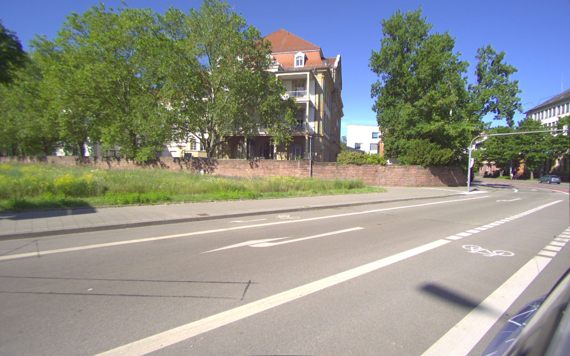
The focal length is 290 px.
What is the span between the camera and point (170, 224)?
334 inches

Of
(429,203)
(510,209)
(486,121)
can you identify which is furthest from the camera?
(486,121)

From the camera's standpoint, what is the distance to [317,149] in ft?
139

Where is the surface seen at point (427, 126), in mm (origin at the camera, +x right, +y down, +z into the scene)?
(15721, -5000, 31709)

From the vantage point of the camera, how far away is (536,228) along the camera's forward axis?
28.1 feet

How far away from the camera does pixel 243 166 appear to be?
31.4m

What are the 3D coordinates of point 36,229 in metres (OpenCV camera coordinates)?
(-5.70, 1.24, 6.88)

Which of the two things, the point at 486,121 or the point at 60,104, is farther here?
the point at 486,121

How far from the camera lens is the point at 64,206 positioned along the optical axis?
9547mm

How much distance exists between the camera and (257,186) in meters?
16.6

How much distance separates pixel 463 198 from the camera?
19.6m

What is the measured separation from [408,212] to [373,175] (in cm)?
1916

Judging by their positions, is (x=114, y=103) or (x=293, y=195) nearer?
(x=293, y=195)

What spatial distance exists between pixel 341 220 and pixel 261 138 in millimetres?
35695

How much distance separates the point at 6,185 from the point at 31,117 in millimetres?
34491

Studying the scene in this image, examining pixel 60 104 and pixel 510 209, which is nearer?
pixel 510 209

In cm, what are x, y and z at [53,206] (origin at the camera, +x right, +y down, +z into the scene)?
(-723, 98, 935)

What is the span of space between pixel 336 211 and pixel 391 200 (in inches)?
245

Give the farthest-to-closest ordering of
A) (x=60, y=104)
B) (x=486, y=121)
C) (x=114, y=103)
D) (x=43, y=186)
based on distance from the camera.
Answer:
1. (x=114, y=103)
2. (x=486, y=121)
3. (x=60, y=104)
4. (x=43, y=186)

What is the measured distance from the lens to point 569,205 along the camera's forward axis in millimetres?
15227

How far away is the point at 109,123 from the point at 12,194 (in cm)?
2716

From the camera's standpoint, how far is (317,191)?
17.7 metres

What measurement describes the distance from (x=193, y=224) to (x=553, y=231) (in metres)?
10.0
